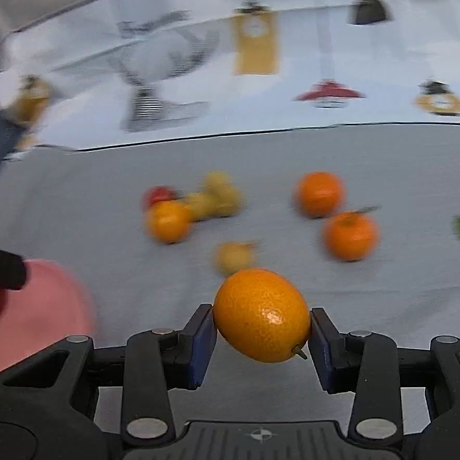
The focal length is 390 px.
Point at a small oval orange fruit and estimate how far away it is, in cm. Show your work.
Pixel: (261, 315)
Edge pixels: (222, 283), (302, 347)
Apparent size = sqrt((302 - 222)^2 + (347 - 283)^2) = 102 px
True size ≈ 3.5 cm
Depth = focal length * true size / apparent size = 390 * 3.5 / 102 = 13.4 cm
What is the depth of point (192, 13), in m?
0.49
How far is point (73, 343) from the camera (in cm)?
8.8
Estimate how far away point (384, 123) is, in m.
0.40
